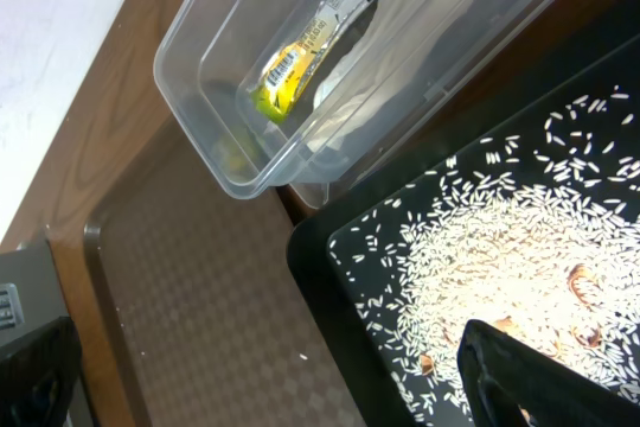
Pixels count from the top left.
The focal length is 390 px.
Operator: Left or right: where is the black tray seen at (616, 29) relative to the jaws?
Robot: right
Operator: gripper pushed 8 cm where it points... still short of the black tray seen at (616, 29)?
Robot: yes
